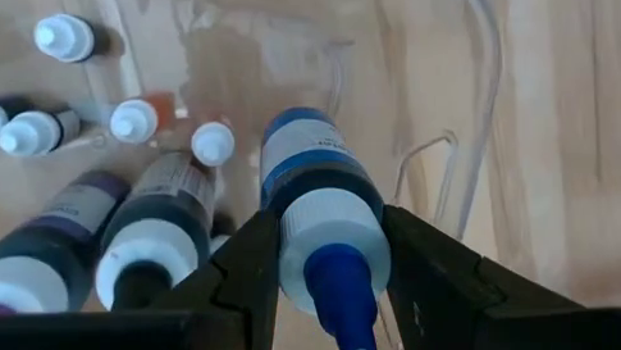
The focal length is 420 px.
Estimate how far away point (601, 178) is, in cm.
24.8
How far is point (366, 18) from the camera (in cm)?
20.1
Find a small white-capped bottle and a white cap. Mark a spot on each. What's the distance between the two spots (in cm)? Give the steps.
Small white-capped bottle: pixel (37, 131), depth ≈ 16.5 cm
White cap: pixel (63, 33), depth ≈ 16.7 cm
Offset in the image plane ≈ 4.1 cm
Depth offset = 16.7 − 16.5 = 0.2 cm
Straight-line distance = √(offset in the image plane² + depth offset²) = √(4.1² + 0.2²) = 4.1 cm
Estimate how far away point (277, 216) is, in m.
0.101
